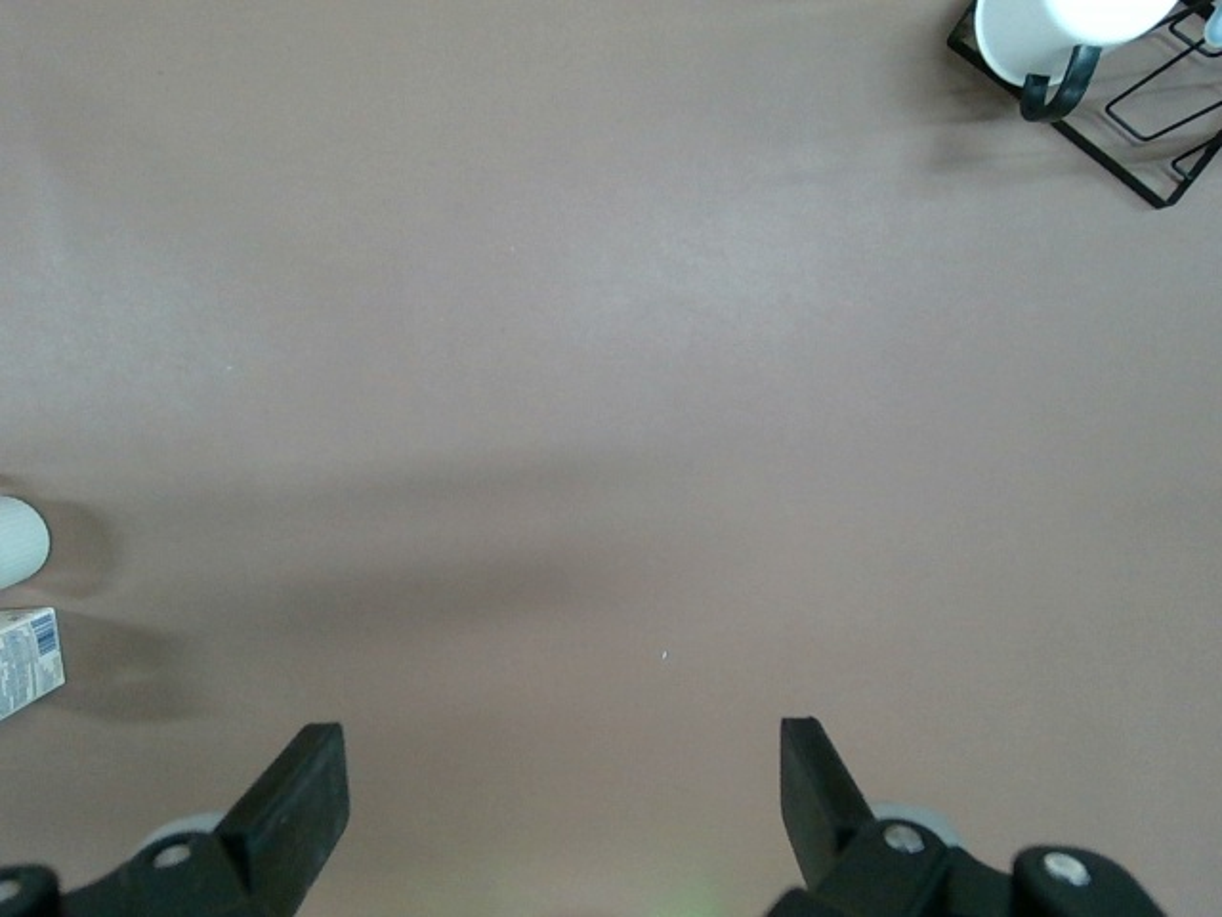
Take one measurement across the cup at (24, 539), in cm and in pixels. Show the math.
True size ≈ 6.3 cm
Edge pixels: (24, 503), (24, 579)
Size in pixels = 579 - 503 = 76 px
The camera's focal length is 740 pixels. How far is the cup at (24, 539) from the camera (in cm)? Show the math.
Distance = focal length · true size / size in pixels = 740 · 6.3 / 76 = 61.3 cm
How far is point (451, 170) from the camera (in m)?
0.584
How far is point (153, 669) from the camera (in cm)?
64.5
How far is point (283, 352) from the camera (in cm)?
60.5
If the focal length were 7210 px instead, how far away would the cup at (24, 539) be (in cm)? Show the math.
Distance = focal length · true size / size in pixels = 7210 · 6.3 / 76 = 597.7 cm
